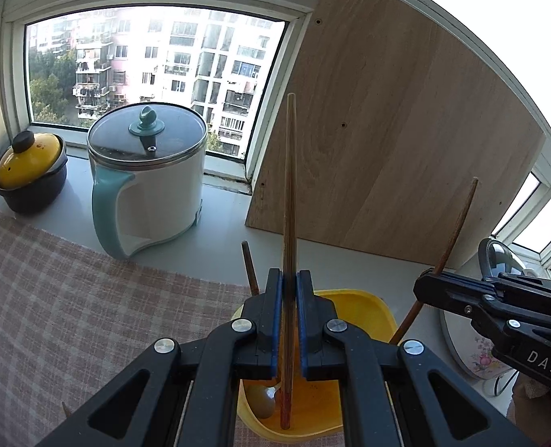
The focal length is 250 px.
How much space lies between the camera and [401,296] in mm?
403

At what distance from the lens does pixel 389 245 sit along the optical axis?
0.445 m

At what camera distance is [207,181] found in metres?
0.465

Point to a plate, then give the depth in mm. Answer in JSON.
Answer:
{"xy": [472, 359], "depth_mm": 271}

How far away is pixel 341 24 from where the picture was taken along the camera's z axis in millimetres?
224

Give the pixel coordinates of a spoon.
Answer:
(261,400)

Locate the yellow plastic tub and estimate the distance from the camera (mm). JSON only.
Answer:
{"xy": [351, 302], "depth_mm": 218}

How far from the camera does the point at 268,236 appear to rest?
419mm

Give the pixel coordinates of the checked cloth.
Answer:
(65,290)

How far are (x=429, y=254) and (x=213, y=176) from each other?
48.4 centimetres

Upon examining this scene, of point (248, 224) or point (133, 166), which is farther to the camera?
point (248, 224)

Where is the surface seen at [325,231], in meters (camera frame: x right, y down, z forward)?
(0.086, 0.014, 0.423)

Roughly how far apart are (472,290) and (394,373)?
8.7 centimetres

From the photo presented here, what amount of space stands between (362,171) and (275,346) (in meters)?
0.327

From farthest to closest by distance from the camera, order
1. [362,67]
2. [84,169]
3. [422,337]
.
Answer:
[84,169] → [422,337] → [362,67]

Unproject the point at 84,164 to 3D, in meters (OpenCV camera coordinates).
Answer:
(-0.401, -0.117, 0.394)

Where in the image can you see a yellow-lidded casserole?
[30, 171]

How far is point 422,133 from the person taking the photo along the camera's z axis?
30.7cm

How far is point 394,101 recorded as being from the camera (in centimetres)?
28.2

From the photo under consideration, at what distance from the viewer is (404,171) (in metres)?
0.348

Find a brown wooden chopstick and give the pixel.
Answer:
(289, 185)

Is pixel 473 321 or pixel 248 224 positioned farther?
pixel 248 224

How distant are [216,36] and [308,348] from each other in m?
0.439
